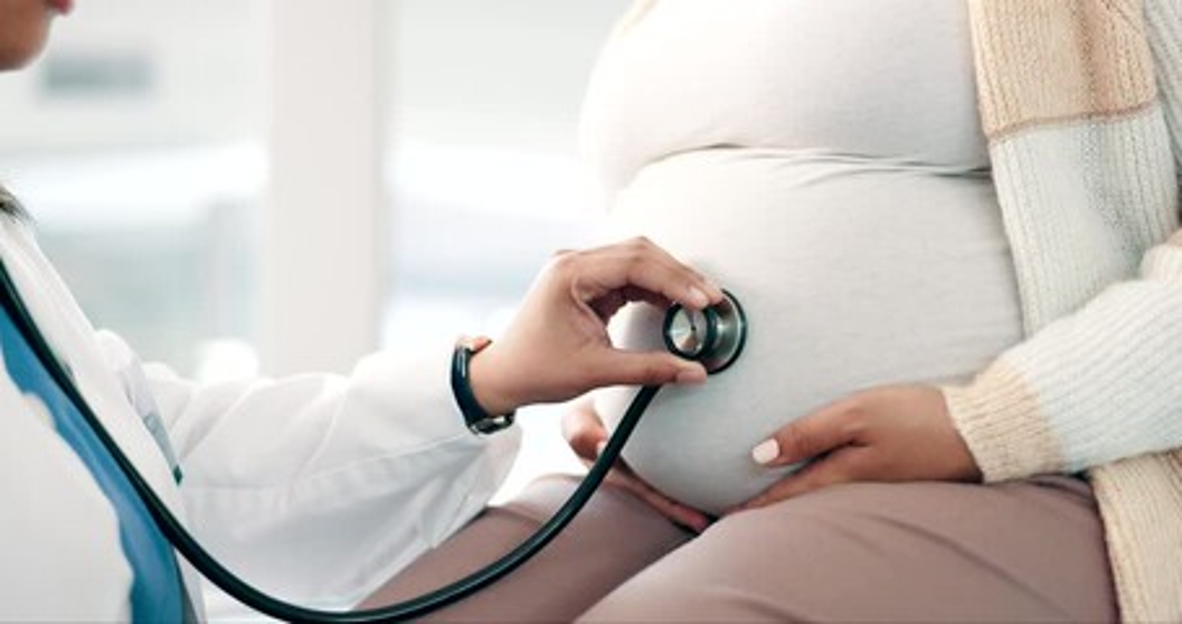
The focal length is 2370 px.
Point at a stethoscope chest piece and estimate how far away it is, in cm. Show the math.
Location: (707, 334)
Edge pixels: (663, 334), (746, 331)
Apparent size = sqrt((746 - 663)^2 + (334 - 331)^2) = 83 px
Actual size ≈ 4.8 cm
Depth = focal length * actual size / apparent size = 2370 * 4.8 / 83 = 137.1 cm
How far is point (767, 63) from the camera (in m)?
1.433
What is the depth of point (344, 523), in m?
1.517
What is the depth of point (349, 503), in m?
1.500
